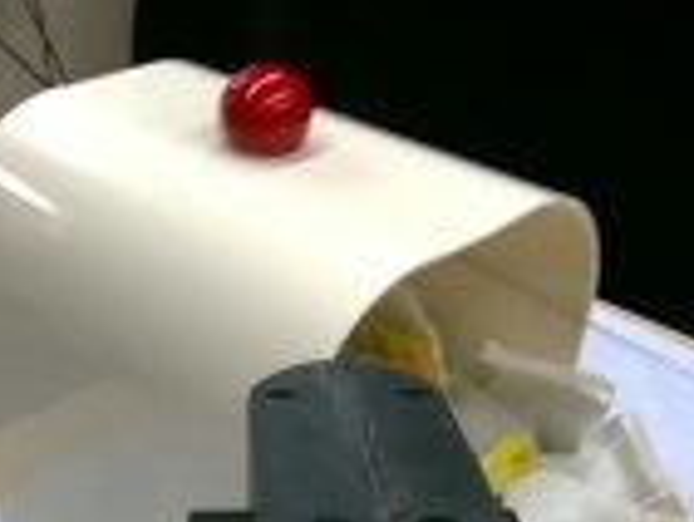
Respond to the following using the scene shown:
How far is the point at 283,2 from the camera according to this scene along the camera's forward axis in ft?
5.01

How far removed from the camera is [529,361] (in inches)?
12.61

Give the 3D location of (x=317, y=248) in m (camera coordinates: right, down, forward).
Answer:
(-0.008, -0.003, 0.254)

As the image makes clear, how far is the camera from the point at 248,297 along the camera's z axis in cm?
25.2

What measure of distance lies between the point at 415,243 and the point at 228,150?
0.223 ft

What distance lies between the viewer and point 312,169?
28.7 cm

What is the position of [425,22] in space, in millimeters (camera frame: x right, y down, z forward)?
(89, -278, 1311)

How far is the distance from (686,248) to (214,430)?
34.54 inches

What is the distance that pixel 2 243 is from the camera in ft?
1.02

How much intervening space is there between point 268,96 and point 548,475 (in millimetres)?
130

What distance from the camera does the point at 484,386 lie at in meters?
0.33

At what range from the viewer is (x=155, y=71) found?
0.35 m

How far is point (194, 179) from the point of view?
0.932 ft

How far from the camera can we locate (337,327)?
23.8 centimetres

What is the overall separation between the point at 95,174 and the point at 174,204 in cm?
3.2

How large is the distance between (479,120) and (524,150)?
2.98 inches

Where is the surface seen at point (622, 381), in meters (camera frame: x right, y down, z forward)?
(0.079, 0.036, 0.317)
